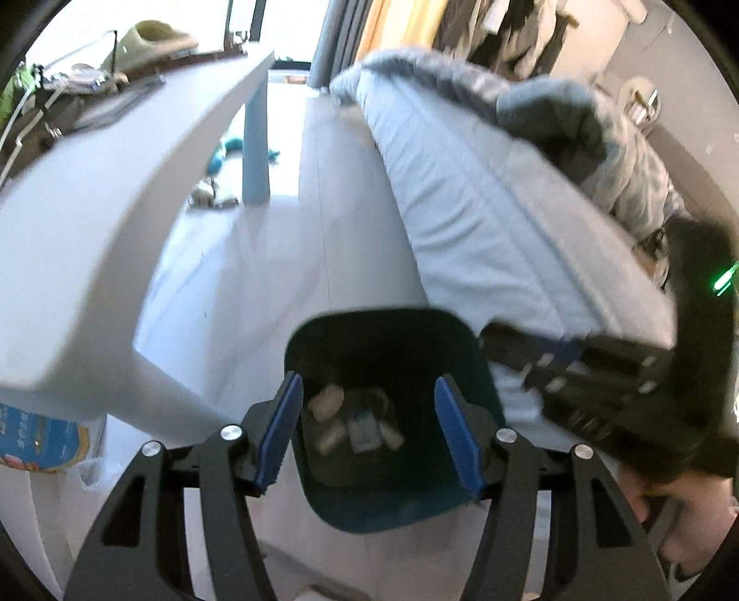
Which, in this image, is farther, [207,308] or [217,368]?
[207,308]

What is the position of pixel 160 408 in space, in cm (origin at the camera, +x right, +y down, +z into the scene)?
(-14.3, 7.1, 14.9)

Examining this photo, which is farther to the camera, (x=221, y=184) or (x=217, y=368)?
(x=221, y=184)

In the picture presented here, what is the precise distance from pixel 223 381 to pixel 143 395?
0.396m

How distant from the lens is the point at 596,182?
0.278m

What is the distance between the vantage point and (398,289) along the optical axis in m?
0.693

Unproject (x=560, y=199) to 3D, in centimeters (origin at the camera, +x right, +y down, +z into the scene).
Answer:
(22.5, -12.4, 25.8)

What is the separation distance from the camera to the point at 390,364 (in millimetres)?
445

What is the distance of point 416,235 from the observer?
0.494 m

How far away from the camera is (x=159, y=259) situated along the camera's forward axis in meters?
0.128

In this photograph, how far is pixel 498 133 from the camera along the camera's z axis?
342 mm

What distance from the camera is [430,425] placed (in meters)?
0.430

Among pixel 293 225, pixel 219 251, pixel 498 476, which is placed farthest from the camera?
pixel 293 225

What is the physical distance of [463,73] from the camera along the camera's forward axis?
0.360 metres

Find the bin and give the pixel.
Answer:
(476, 345)

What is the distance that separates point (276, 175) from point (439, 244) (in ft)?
2.186

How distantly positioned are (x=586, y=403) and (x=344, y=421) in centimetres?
44.8

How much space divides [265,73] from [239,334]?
1.646 ft
